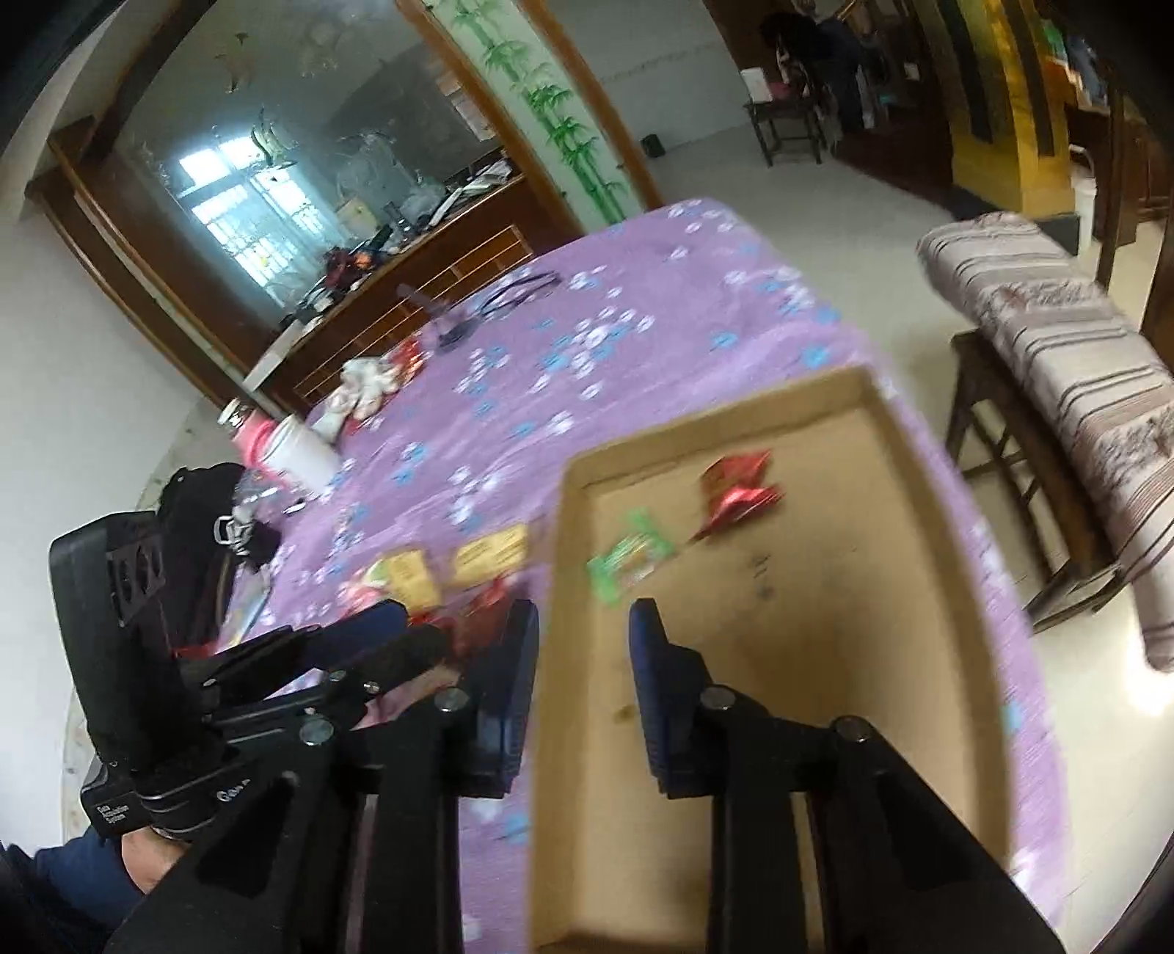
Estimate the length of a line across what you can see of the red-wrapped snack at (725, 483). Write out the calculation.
True size ≈ 3.3 cm
Opposite edges: (715, 463), (743, 519)
Size in the image = √((743 - 715)² + (519 - 463)²) = 63 px
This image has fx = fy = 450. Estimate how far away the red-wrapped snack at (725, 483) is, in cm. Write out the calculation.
Depth = focal length · true size / size in the image = 450 · 3.3 / 63 = 23.6 cm
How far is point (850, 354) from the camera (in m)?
0.27
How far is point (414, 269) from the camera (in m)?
1.10
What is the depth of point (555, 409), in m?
0.41
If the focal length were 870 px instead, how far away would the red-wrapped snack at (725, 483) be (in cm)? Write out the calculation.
Depth = focal length · true size / size in the image = 870 · 3.3 / 63 = 45.6 cm
